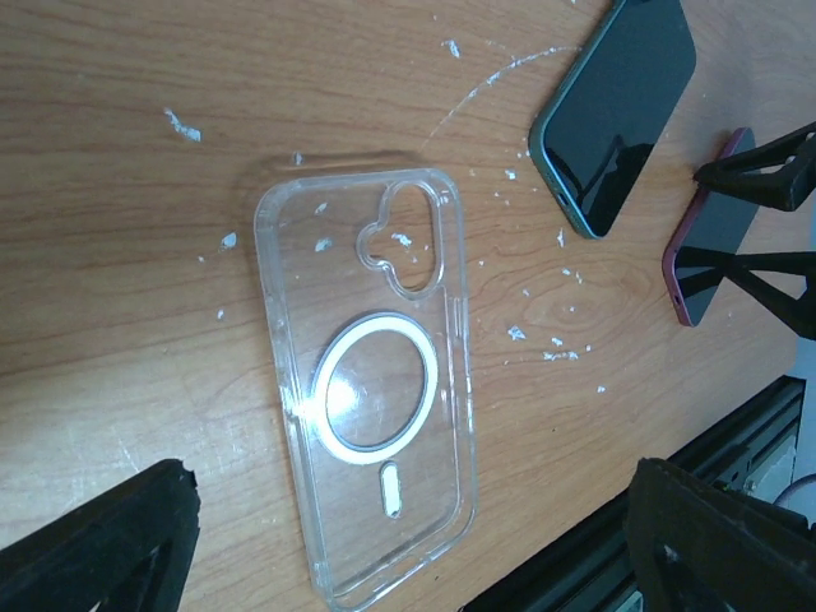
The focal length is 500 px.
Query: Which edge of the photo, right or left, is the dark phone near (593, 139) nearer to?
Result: right
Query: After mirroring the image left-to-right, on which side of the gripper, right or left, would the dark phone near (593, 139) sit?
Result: left
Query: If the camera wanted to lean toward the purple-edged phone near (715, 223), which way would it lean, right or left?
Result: right
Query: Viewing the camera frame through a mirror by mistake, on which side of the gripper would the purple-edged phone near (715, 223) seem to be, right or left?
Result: left
